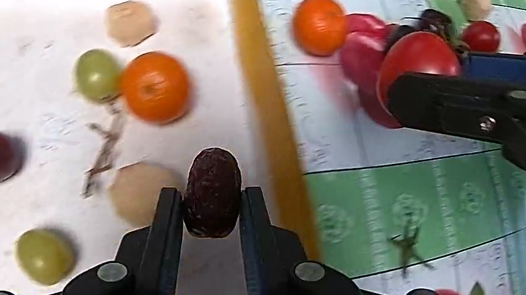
Work out how far the orange at <153, 81> is from the camera's viewpoint. I need it in cm. A rough figure will do.
18 cm
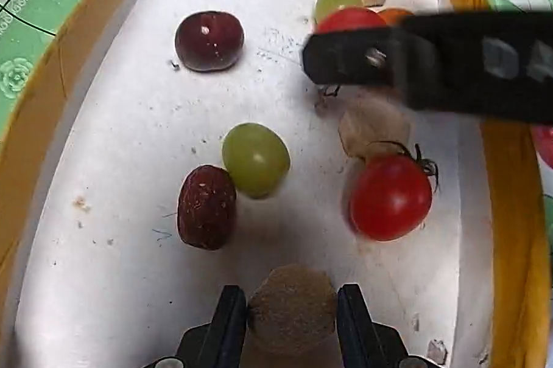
Work out how far the red tomato at <391, 199> is from the camera's viewpoint. I need it in cm. A rough figure will do.
13 cm
